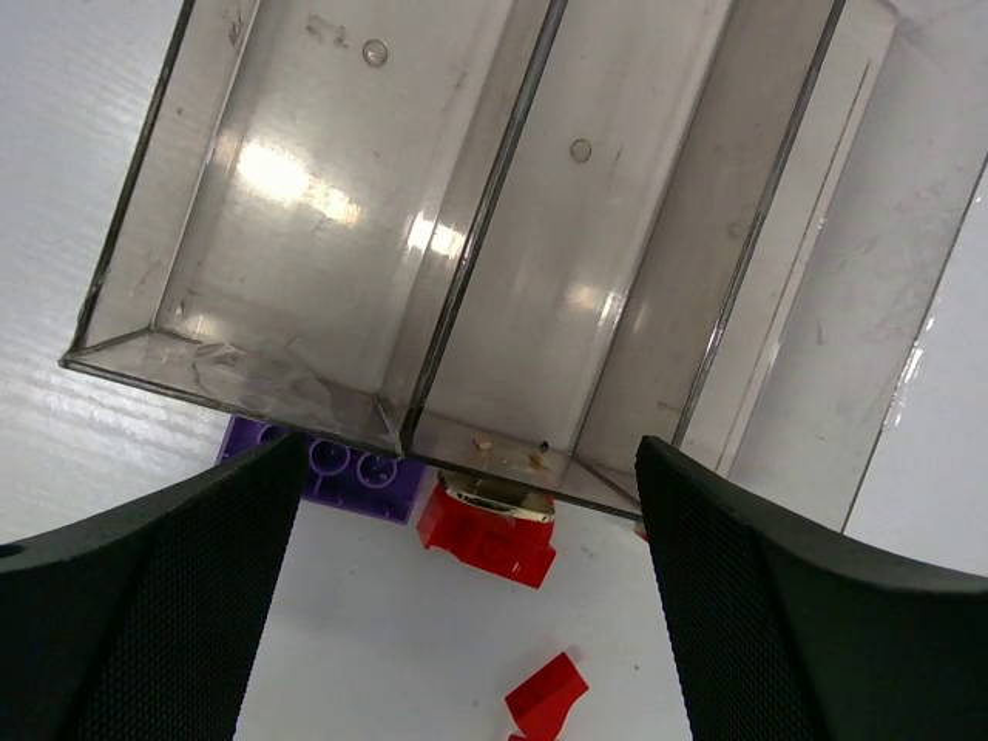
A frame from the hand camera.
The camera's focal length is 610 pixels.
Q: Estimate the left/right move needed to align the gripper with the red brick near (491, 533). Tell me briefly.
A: 0.6 cm right to line up with the red brick near (491, 533).
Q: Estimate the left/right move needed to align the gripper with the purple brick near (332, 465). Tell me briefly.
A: 4.6 cm left to line up with the purple brick near (332, 465).
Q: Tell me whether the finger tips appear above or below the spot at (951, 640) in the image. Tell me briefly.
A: In the image, the finger tips are above the spot at (951, 640).
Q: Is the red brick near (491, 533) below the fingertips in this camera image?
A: Yes.
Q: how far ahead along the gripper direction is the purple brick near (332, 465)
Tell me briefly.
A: Estimated 1.9 cm.
